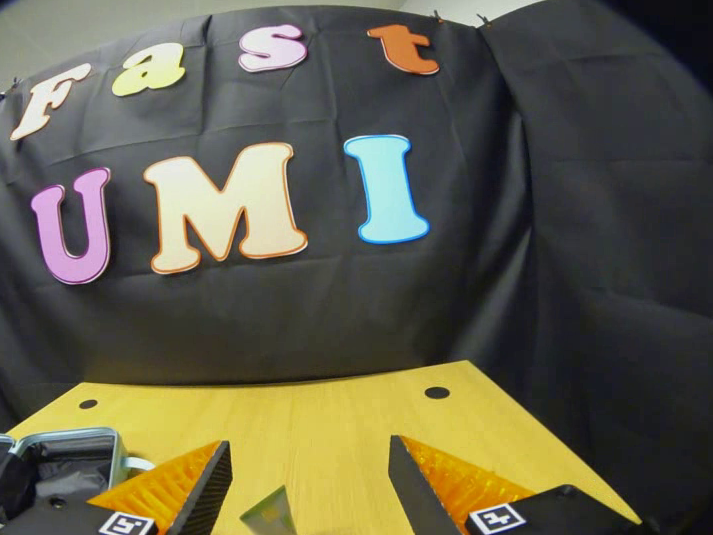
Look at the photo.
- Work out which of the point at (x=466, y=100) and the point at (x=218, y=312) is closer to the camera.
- the point at (x=218, y=312)
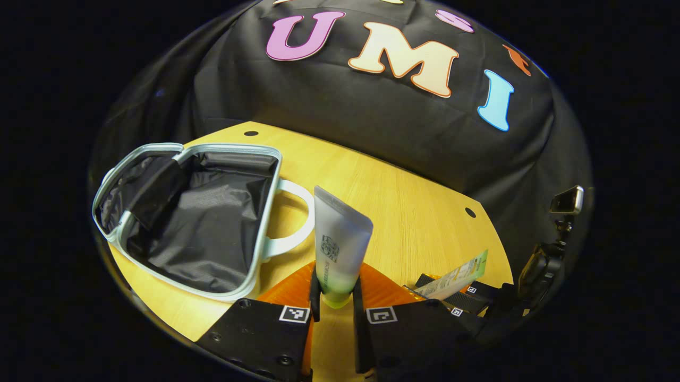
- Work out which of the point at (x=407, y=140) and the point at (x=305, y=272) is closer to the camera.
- the point at (x=305, y=272)
